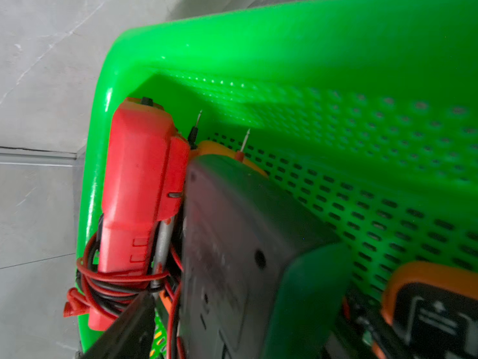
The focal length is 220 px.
Query: Looking at the orange multimeter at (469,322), would the red meter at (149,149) have to come closer to the camera or go farther from it to end up there?
Result: closer
Query: Looking at this image, is the red meter to the left of the gripper?
Result: yes
Query: Across the image, toward the red meter, which way does the orange multimeter need to go? Left or right?
Result: left
Query: So the gripper's too close to the red meter — which way should it move in the image, up or down?
Result: down
